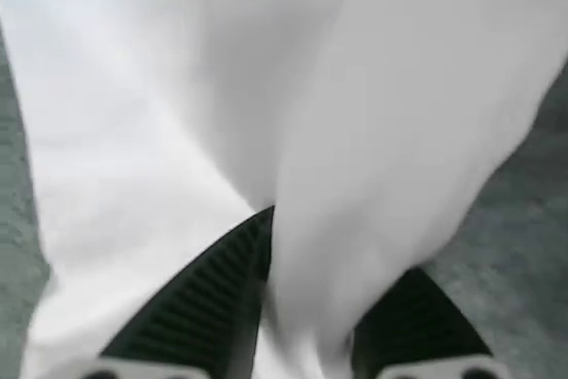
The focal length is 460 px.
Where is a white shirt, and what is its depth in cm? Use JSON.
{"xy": [391, 56], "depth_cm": 12.2}
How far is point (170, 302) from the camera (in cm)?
9.1
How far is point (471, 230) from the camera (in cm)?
14.3
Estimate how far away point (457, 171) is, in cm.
12.8
